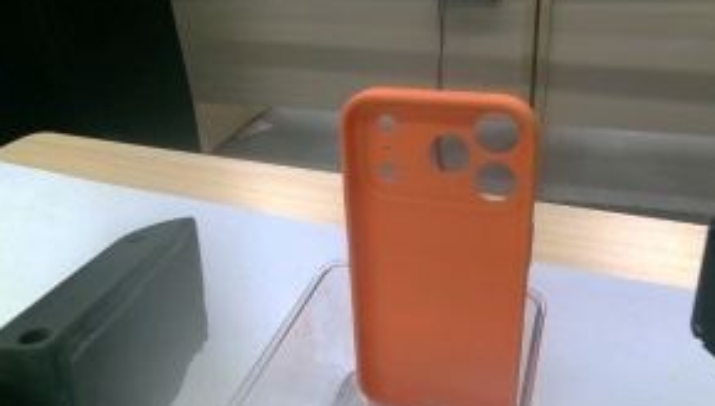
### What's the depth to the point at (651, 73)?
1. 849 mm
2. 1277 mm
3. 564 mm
2

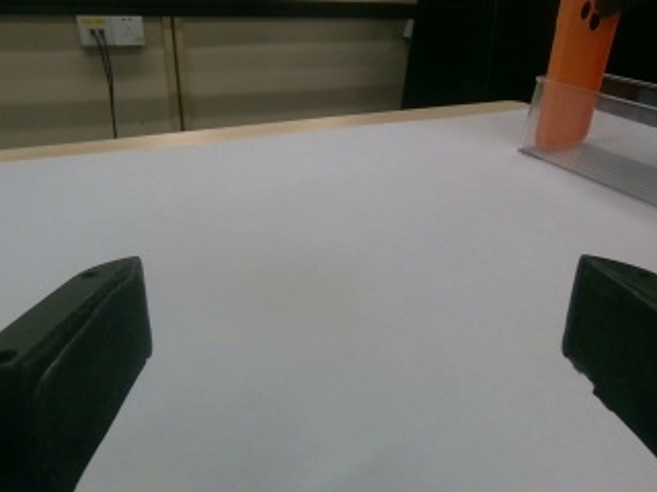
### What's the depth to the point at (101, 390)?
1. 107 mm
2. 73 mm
2

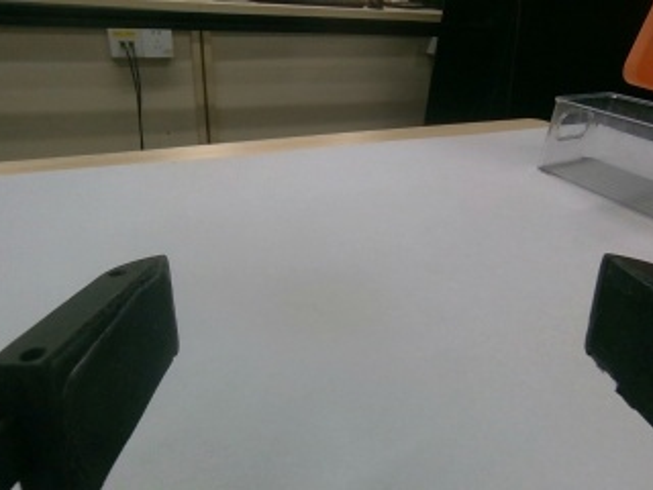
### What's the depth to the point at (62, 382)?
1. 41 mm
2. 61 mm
2

